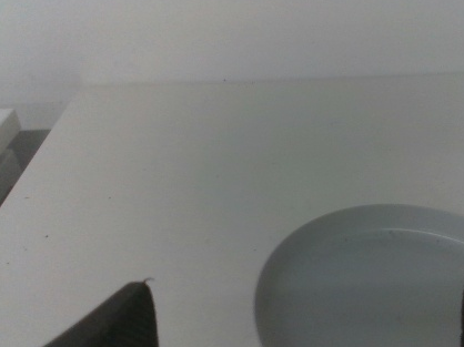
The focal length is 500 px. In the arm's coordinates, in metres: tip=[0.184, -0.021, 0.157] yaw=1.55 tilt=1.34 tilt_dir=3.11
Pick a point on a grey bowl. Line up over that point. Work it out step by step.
Grey bowl: at (415, 286)
Going straight down, the gripper lands: below the image
Offset right in the image ≈ 0.075 m
Offset up in the image ≈ 0.146 m
Image right, in the arm's axes = (cos(yaw), sin(yaw)) = (cos(1.55), sin(1.55)) = (0.021, 1.000)
Image up, in the arm's axes = (-sin(yaw), cos(yaw)) = (-1.000, 0.021)
Move = offset right × image right + offset up × image up = 0.075 × (0.021, 1.000) + 0.146 × (-1.000, 0.021) = (-0.144, 0.078) m
Goal = tip + move = (0.184, -0.021) + (-0.144, 0.078) = (0.040, 0.057) m
Length of the move = √((-0.144)² + 0.078²) = 0.164 m
Already lined up (within 0.02 m)? 0.164 ≥ 0.02, so no
